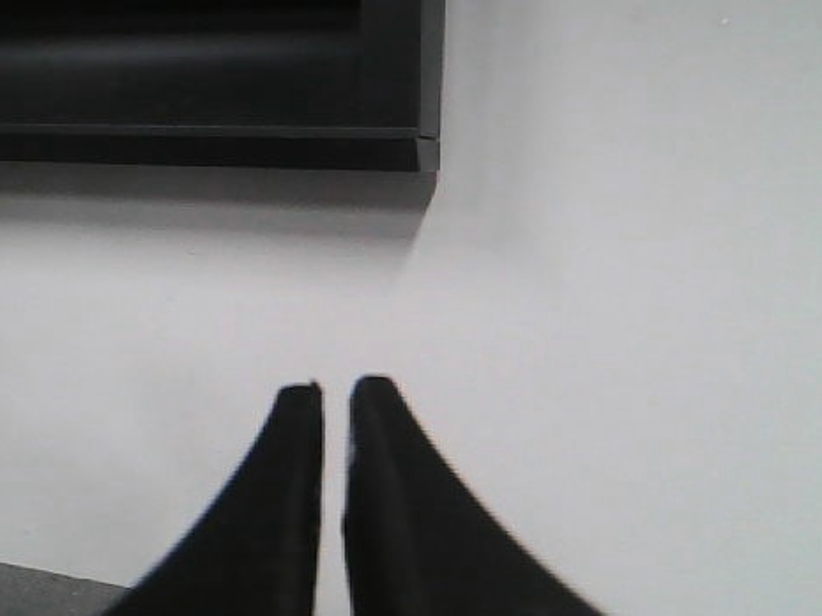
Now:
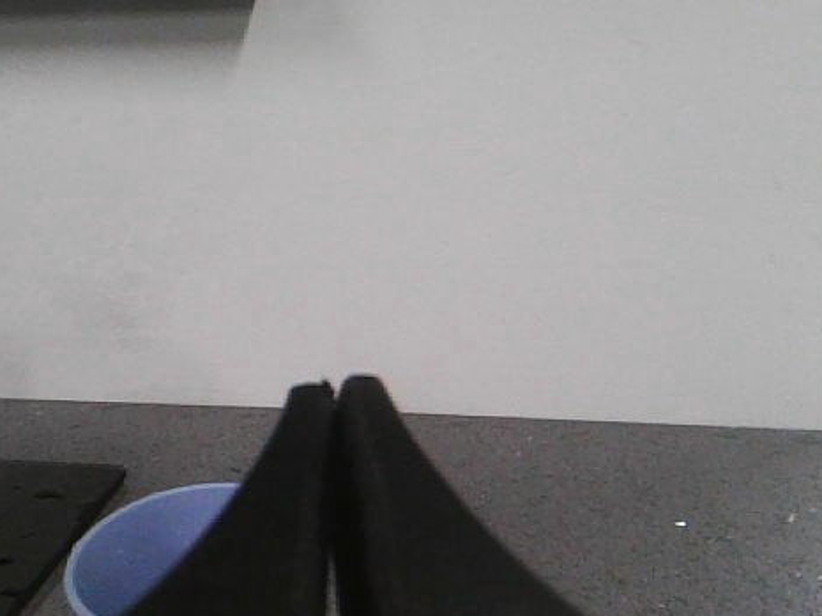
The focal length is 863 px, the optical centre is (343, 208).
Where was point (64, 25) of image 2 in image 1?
[238, 213]
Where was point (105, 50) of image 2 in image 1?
[275, 240]
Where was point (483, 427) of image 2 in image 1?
out of view
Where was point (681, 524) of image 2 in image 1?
out of view
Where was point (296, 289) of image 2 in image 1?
hidden
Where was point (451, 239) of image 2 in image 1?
[633, 478]
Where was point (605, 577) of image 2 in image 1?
out of view
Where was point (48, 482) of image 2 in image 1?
out of view
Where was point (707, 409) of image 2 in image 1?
out of view
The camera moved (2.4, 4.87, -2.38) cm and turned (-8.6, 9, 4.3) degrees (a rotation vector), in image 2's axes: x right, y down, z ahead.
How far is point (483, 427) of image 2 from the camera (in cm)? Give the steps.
Match in image 1: out of view, so can't triangulate
Estimated depth ≈ 59.0 cm
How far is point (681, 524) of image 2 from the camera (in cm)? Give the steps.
Match in image 1: out of view, so can't triangulate
Estimated depth ≈ 47.8 cm
